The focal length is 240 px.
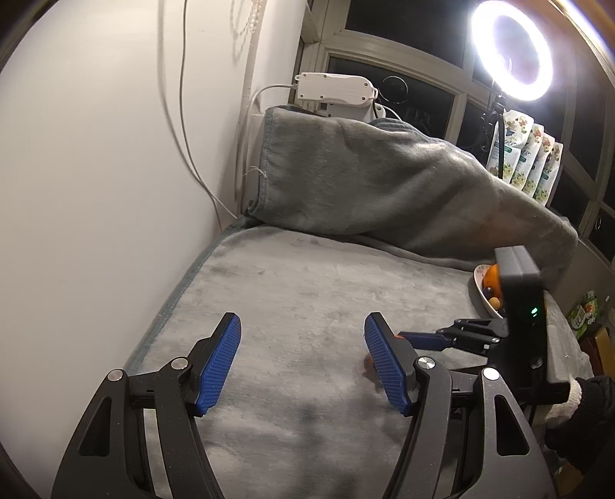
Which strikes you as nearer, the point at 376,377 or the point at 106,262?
the point at 106,262

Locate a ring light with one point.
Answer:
(511, 50)

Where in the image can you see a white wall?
[96,173]

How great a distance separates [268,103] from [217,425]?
0.494 m

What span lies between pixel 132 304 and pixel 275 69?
1.575 ft

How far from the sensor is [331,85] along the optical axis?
11.73 inches

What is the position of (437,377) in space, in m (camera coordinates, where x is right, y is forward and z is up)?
(0.046, 0.064, -0.042)

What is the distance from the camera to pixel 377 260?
1.207 feet

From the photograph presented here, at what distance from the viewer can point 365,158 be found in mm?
324

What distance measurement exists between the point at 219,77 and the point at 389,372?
33.3 cm

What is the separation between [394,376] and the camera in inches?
2.91

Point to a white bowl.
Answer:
[479, 294]

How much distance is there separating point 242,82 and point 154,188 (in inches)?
9.09

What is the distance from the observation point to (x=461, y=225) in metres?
0.353

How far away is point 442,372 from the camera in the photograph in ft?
0.215

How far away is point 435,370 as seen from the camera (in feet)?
0.219

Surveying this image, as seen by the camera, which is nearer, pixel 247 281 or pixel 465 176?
pixel 247 281

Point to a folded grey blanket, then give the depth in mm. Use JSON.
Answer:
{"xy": [384, 180], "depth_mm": 334}

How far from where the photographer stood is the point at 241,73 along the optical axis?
0.267 m

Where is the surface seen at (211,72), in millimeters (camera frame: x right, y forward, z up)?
(-107, 200, 214)

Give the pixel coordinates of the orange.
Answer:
(399, 335)

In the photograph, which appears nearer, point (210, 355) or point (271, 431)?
point (210, 355)
